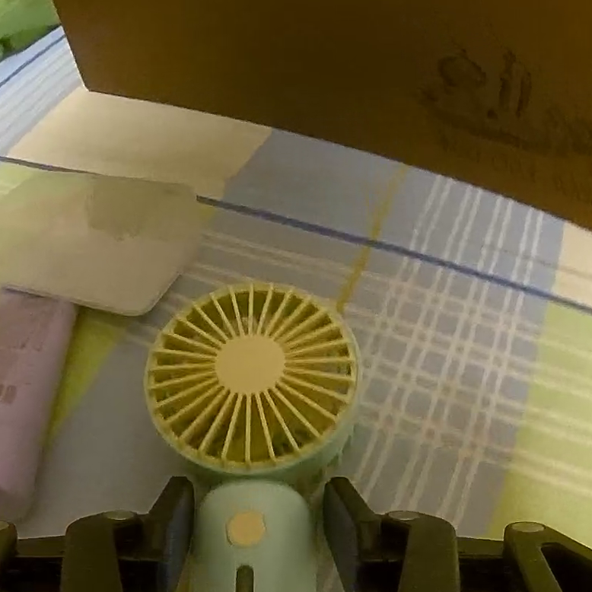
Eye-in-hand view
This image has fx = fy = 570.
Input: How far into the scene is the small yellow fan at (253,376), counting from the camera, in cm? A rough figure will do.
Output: roughly 14 cm
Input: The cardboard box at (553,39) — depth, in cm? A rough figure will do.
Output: roughly 15 cm
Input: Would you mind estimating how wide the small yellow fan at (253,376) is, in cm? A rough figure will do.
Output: roughly 5 cm
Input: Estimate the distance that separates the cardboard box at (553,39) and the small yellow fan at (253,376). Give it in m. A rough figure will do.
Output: roughly 0.15 m
